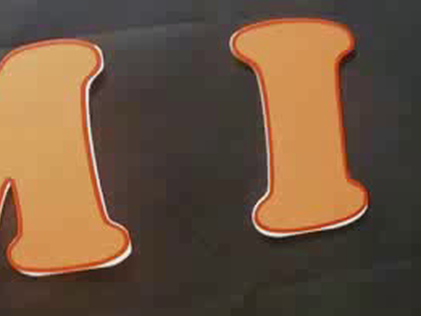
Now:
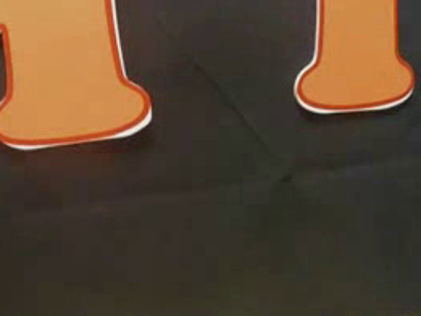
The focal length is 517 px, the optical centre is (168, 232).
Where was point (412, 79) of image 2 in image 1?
[365, 197]
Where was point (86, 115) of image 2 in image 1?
[80, 249]
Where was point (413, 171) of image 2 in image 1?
[379, 274]
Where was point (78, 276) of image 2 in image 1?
out of view
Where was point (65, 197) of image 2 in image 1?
[70, 310]
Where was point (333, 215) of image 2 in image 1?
out of view
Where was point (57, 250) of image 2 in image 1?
out of view
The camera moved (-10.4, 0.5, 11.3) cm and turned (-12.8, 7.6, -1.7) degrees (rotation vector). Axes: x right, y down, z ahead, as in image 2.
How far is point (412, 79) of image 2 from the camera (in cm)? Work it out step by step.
Same point in image 1: (365, 197)
Lens distortion: too large to triangulate
Depth by eye ≈ 52.6 cm
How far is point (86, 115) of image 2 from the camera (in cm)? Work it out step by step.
Same point in image 1: (80, 249)
Lens distortion: too large to triangulate
Depth by eye ≈ 46.0 cm
